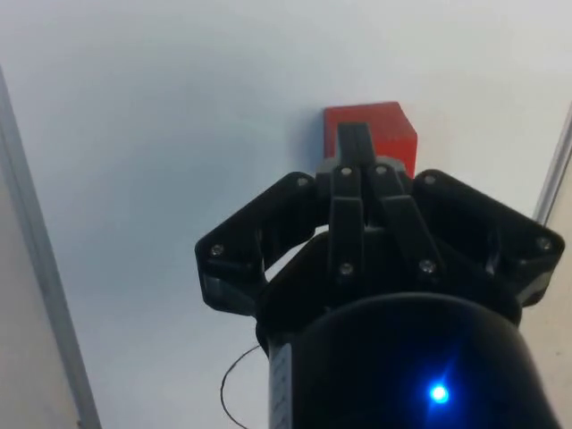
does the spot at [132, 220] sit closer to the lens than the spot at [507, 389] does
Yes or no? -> no
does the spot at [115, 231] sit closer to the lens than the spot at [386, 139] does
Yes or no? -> no
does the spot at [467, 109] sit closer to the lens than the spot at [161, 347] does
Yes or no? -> yes
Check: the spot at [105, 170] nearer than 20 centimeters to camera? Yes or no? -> no
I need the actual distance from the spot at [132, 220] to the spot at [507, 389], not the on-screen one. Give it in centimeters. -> 33.7
